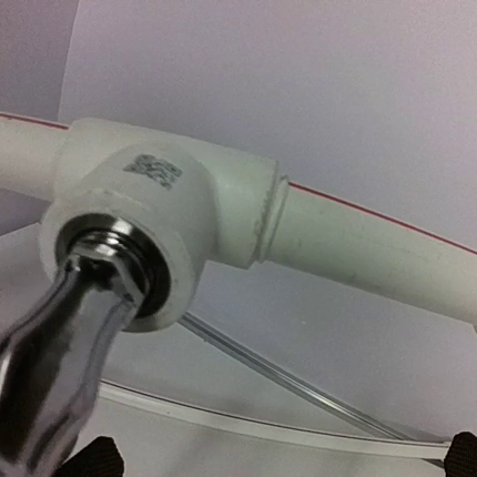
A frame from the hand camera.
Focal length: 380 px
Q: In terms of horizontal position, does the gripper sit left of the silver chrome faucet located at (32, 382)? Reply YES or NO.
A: NO
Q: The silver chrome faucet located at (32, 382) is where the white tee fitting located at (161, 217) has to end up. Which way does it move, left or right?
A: left
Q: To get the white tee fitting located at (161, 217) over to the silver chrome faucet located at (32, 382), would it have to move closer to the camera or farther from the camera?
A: closer
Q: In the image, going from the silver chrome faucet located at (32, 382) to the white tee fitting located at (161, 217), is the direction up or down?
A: up
